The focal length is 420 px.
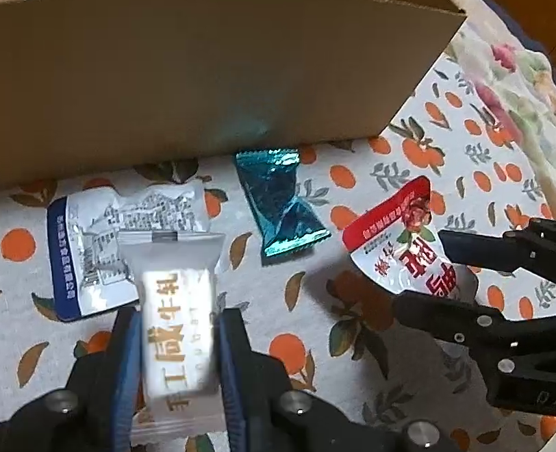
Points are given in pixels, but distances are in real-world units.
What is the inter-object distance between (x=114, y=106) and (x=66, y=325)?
107 mm

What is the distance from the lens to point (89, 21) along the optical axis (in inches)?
4.97

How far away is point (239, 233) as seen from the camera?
0.236 meters

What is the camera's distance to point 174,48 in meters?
0.157

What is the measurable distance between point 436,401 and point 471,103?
0.999 ft

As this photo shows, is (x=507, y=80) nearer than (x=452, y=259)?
No

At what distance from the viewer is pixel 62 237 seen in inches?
7.59

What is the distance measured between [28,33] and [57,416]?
0.126m

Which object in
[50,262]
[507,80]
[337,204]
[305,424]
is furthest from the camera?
[507,80]

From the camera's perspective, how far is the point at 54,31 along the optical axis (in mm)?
122

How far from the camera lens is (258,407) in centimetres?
8.0

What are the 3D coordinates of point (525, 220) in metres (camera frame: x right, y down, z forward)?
(0.236, -0.003, 0.346)

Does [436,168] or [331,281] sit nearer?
[331,281]

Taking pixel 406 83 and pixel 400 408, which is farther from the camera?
pixel 406 83

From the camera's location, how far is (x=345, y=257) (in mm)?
254

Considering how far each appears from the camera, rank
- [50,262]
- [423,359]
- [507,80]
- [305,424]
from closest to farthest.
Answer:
[305,424] → [50,262] → [423,359] → [507,80]

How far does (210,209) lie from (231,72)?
82mm

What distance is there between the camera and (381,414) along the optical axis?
0.214 m

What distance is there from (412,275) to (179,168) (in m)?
0.145

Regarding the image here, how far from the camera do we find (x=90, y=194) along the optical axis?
20.3 centimetres

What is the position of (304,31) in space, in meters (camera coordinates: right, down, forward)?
(0.015, -0.087, 0.177)

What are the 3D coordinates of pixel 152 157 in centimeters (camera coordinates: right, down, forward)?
(-7.0, -3.9, 22.7)

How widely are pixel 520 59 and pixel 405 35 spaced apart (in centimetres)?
52.5
